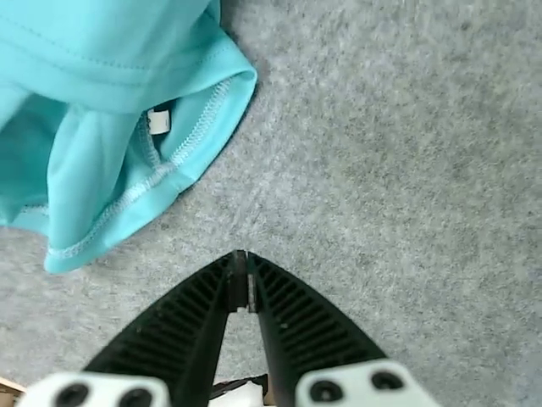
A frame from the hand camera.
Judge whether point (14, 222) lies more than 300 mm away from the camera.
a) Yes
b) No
b) No
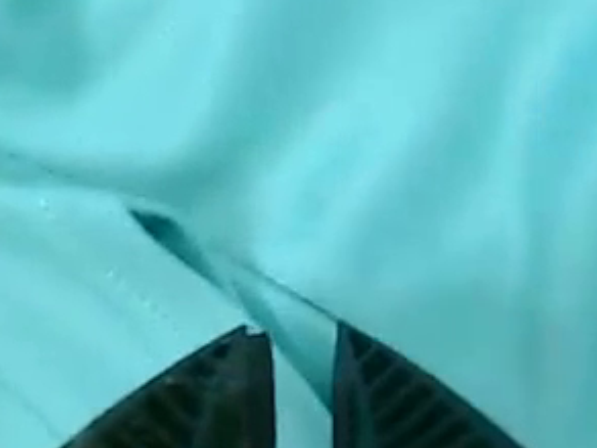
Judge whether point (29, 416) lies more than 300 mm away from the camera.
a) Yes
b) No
b) No
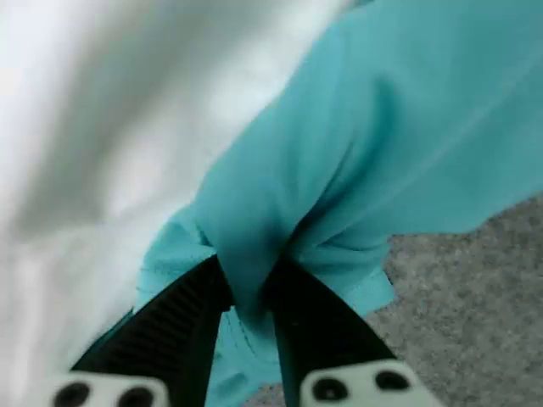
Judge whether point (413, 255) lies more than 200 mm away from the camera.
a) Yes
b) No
b) No
